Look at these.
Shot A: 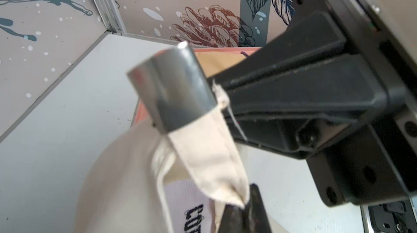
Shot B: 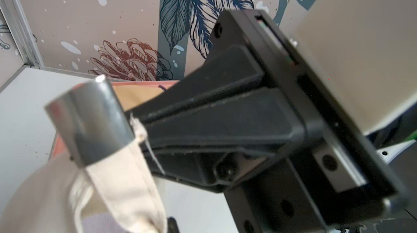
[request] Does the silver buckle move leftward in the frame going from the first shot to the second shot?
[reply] Yes
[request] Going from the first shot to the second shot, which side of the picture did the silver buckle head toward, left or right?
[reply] Left
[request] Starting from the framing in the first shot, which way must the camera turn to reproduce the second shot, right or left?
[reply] Right
